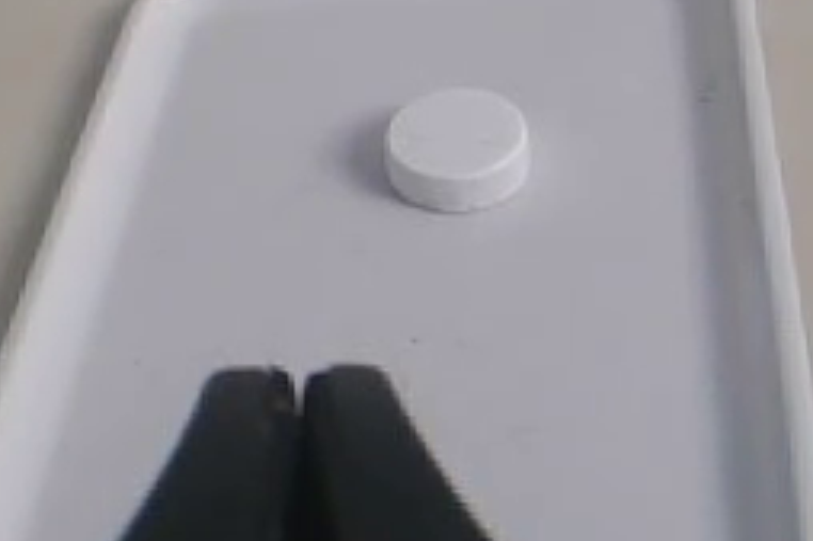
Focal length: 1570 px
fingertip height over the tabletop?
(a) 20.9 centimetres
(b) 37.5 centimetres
(a)
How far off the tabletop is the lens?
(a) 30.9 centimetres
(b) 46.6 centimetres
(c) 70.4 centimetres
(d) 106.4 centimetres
(a)
